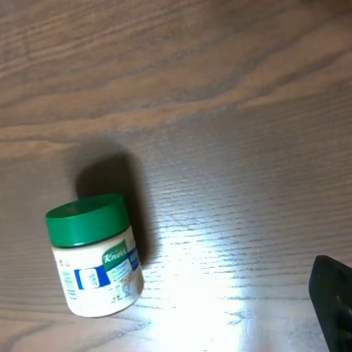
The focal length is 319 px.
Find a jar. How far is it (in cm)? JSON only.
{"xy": [95, 257], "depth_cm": 23.0}
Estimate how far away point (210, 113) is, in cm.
25.0
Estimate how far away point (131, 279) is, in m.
0.243
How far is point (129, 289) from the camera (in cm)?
24.1
